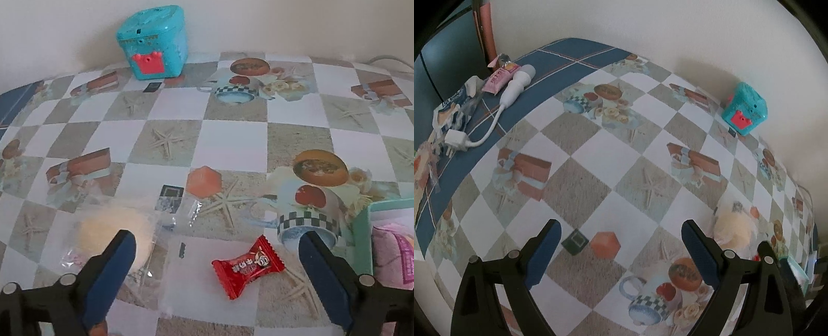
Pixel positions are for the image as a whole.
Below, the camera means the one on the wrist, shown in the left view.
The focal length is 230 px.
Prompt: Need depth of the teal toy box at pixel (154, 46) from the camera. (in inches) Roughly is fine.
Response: About 10 in from the camera.

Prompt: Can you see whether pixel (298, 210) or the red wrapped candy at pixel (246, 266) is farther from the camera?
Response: Pixel (298, 210), by depth.

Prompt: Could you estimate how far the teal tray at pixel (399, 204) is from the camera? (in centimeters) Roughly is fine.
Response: It's roughly 13 cm from the lens.

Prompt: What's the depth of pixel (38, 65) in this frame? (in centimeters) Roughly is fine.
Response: Around 37 cm.

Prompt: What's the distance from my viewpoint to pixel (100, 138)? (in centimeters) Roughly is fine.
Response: I'd say 25 cm.

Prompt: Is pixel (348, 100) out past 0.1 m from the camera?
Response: yes

